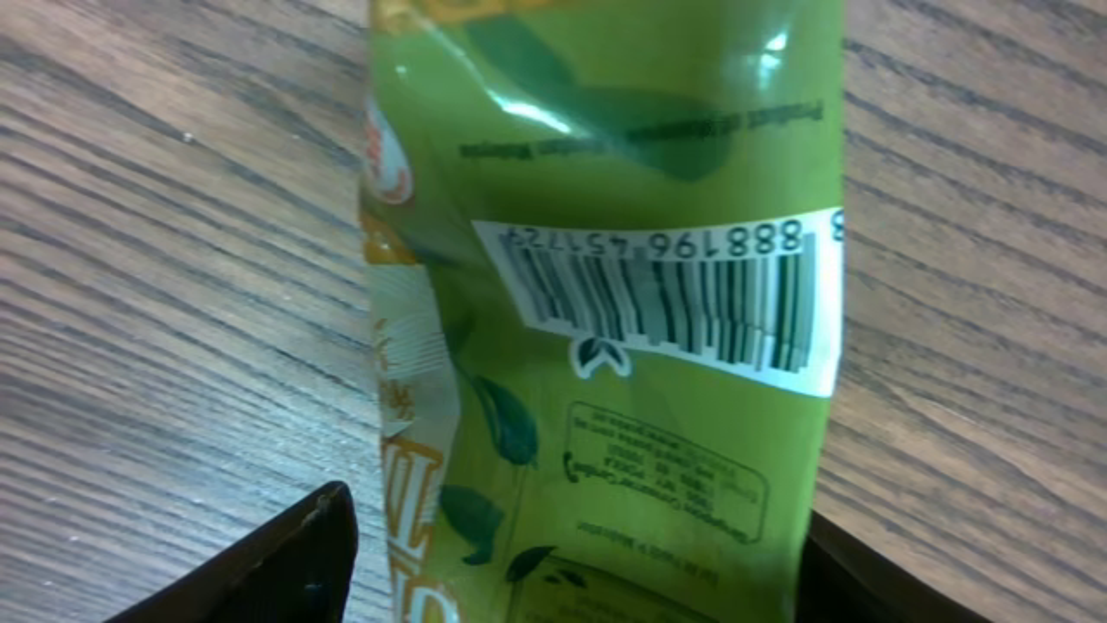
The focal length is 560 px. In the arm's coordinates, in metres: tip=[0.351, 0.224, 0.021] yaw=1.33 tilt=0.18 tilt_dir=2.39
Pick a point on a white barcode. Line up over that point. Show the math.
White barcode: pixel (716, 296)
Going straight down, the gripper lands at: (547, 515)
Gap right in the image ≈ 0.018 m
Gap up in the image ≈ 0.044 m
Image right, in the arm's axes = (cos(yaw), sin(yaw)) = (cos(1.33), sin(1.33)) = (0.238, 0.971)
Image up, in the arm's axes = (-sin(yaw), cos(yaw)) = (-0.971, 0.238)
Move = gap right · image right + gap up · image up = 0.018 · (0.238, 0.971) + 0.044 · (-0.971, 0.238) = (-0.038, 0.028) m
New position = tip + move = (0.351, 0.224) + (-0.038, 0.028) = (0.313, 0.252) m
Distance to move = √((-0.038)² + 0.028²) = 0.047 m
Lined up before the move (within 0.02 m)? 0.047 ≥ 0.02, so no
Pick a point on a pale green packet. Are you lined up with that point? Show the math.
Pale green packet: pixel (601, 321)
Going straight down, the gripper lands at: (547, 515)
Gap right in the image ≈ 0.006 m
Gap up in the image ≈ 0.039 m
Image right, in the arm's axes = (cos(yaw), sin(yaw)) = (cos(1.33), sin(1.33)) = (0.238, 0.971)
Image up, in the arm's axes = (-sin(yaw), cos(yaw)) = (-0.971, 0.238)
Move = gap right · image right + gap up · image up = 0.006 · (0.238, 0.971) + 0.039 · (-0.971, 0.238) = (-0.036, 0.015) m
New position = tip + move = (0.351, 0.224) + (-0.036, 0.015) = (0.315, 0.239) m
Distance to move = √((-0.036)² + 0.015²) = 0.039 m
Lined up (within 0.02 m)? 0.039 ≥ 0.02, so no
